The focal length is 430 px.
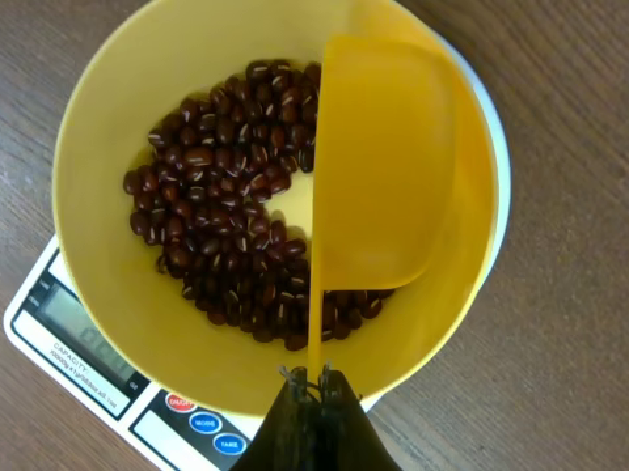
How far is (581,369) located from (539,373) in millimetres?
19

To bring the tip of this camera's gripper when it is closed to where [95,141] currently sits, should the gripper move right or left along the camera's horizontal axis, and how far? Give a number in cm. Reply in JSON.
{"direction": "left", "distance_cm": 7.8}

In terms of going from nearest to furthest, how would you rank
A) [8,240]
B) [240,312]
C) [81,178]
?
[81,178]
[240,312]
[8,240]

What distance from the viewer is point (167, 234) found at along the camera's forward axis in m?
0.173

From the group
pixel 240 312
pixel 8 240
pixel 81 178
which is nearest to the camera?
pixel 81 178

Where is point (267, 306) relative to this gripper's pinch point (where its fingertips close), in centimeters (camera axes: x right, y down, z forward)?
(-2.0, -0.6, 7.8)

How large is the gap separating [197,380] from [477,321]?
0.415 ft

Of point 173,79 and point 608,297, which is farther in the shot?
point 608,297

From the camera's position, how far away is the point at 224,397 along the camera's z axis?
13.1cm

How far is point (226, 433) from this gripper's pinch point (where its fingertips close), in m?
0.117

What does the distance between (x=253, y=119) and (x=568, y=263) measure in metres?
0.151

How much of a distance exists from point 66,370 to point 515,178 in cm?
22.4

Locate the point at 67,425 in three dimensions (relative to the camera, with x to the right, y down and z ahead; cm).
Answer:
(-12.7, 9.8, 22.0)

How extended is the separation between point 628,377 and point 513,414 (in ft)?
0.178

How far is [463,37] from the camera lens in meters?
0.183

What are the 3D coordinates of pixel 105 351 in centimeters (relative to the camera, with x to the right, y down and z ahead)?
(-9.5, 5.3, 19.4)

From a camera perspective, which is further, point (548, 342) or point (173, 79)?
point (548, 342)

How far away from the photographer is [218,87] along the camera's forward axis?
0.168m

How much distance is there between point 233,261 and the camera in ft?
0.573

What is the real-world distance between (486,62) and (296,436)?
0.177 metres

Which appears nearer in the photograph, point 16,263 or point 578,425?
point 578,425

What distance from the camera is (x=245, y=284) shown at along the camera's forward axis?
0.573 feet

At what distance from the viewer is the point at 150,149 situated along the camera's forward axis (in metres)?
0.175

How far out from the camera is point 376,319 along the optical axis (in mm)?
165

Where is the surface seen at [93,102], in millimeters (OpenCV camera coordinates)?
(-72, -43, 139)

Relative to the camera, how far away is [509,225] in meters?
0.189

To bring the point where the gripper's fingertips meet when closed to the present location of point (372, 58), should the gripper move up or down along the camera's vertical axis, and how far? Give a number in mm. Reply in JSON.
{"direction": "up", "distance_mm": 78}
